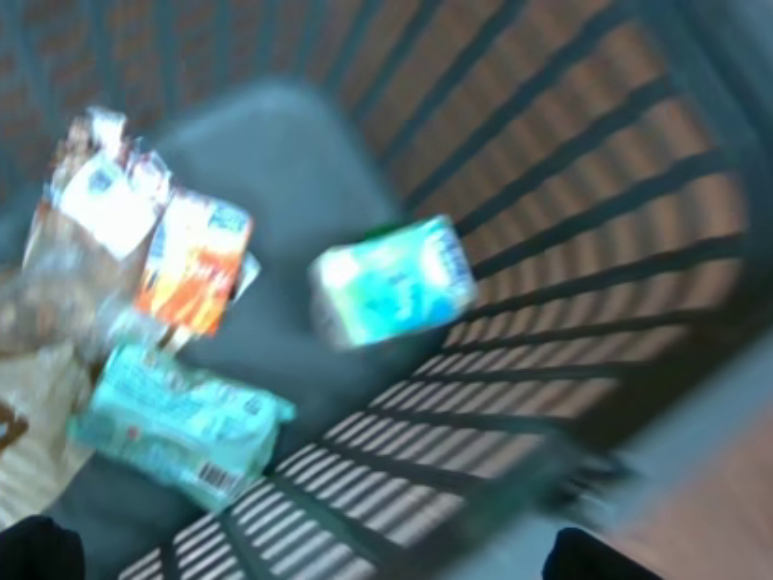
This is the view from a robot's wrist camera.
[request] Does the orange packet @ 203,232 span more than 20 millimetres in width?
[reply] Yes.
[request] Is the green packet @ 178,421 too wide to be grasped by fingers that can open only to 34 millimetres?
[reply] Yes.
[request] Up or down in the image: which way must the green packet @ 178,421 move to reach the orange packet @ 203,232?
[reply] up
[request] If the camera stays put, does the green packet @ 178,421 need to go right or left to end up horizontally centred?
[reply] right
